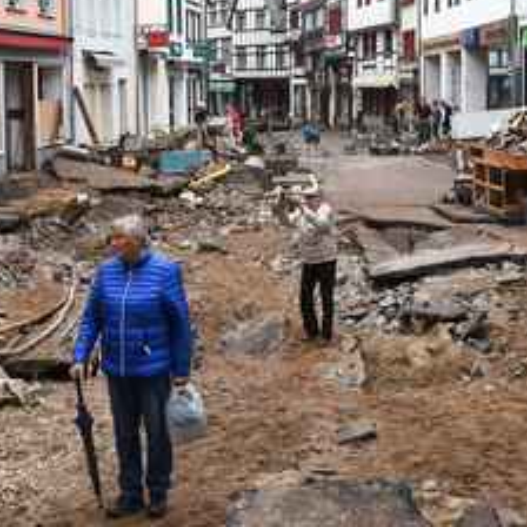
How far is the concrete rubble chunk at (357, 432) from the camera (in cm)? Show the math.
Opposite edges: (337, 434), (378, 431)
Physical span: about 28.3 cm
Apparent span = sqrt((378 - 337)^2 + (434 - 431)^2) = 41 px
Focal length: about 1140 px
Distance from the camera = focal length * physical span / apparent span = 1140 * 28.3 / 41 = 786.9 cm
